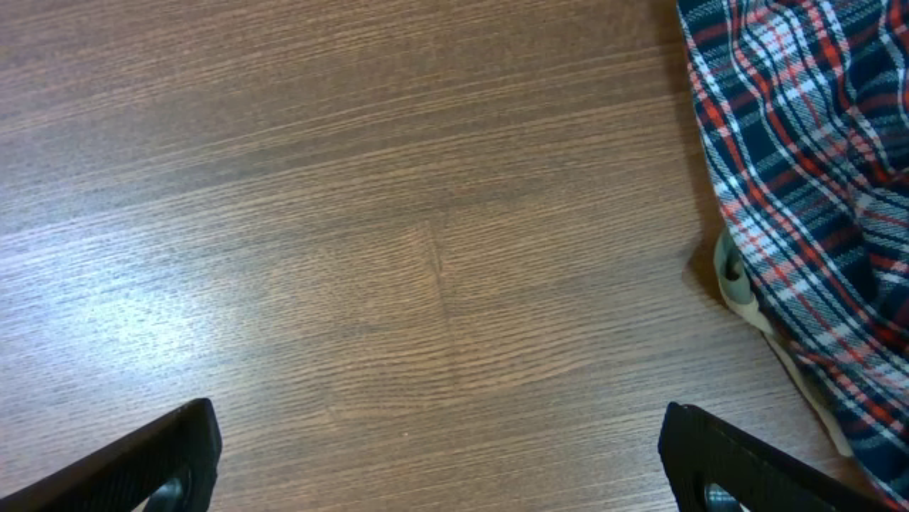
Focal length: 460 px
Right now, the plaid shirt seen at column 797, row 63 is 277 mm from the gripper tips.
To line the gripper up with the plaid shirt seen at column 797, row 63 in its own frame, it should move 186 mm right and 63 mm up.
